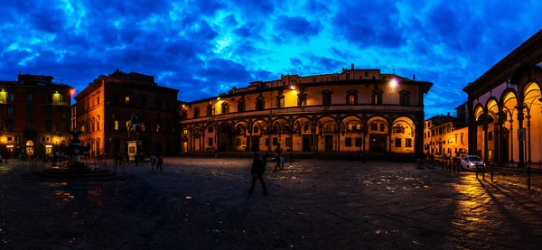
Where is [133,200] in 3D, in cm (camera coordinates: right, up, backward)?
(-406, -224, -966)

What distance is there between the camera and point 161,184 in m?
13.6

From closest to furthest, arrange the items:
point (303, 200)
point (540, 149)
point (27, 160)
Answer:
point (303, 200) → point (540, 149) → point (27, 160)

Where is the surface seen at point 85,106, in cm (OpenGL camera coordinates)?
(-3300, 337, -5825)

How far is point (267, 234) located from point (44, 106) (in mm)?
58143

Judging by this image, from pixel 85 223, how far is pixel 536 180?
18.3m

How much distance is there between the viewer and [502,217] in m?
7.57

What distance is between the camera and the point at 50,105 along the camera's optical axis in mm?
52062

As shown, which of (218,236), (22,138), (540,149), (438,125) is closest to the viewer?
(218,236)

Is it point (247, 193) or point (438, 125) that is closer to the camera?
point (247, 193)

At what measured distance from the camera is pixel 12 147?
161ft

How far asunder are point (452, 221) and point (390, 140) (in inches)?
1308

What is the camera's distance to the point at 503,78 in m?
24.5

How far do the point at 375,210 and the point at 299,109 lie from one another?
114 ft

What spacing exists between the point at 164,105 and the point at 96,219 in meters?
51.6

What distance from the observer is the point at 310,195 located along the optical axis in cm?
1066

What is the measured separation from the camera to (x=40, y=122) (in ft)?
169

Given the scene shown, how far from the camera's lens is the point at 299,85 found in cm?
4256

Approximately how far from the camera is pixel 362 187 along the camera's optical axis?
42.0 feet

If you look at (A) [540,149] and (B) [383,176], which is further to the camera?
(A) [540,149]

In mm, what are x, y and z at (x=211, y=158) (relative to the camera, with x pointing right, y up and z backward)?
(-7934, -4482, -43938)

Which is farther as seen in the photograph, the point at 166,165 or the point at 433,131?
the point at 433,131

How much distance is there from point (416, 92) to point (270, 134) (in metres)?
19.4
